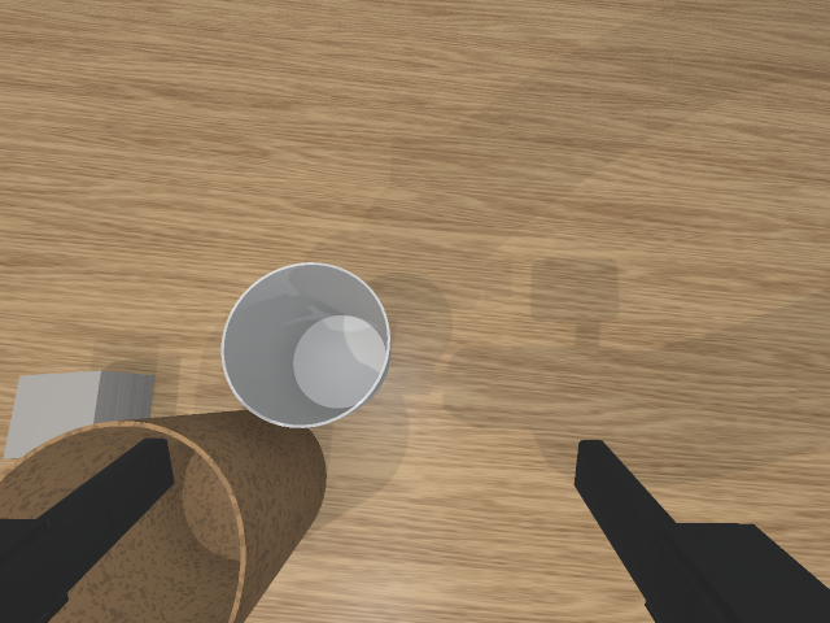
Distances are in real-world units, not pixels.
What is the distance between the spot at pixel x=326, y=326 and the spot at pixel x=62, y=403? 145 millimeters
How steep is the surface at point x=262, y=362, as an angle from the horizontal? 88 deg
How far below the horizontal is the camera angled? 76 deg
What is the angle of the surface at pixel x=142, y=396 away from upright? 0 deg
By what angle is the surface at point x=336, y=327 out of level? 0 deg
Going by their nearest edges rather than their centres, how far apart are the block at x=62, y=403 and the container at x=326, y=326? 90 millimeters
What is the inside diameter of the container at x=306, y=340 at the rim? 71 millimeters
